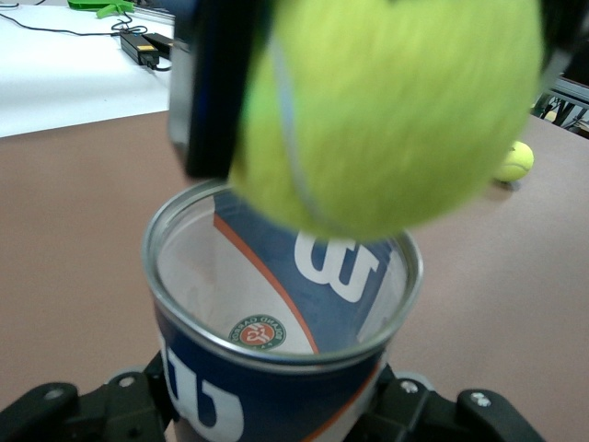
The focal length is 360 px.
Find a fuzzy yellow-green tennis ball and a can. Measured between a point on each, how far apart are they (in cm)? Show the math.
Fuzzy yellow-green tennis ball: pixel (385, 106), depth: about 6.3 cm
Can: pixel (279, 319), depth: about 16.3 cm
Offset across the image: about 6.8 cm
Depth offset = 16.3 - 6.3 = 10.0 cm
Straight-line distance = sqrt(offset across the image^2 + depth offset^2) = sqrt(6.8^2 + 10.0^2) = 12.1 cm
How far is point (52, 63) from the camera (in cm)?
65.8
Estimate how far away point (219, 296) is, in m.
0.15
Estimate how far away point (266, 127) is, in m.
0.07
